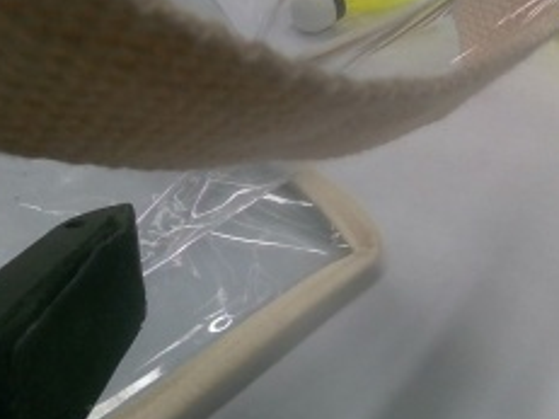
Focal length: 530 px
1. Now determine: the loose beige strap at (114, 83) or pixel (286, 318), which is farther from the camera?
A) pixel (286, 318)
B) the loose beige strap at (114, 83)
A) pixel (286, 318)
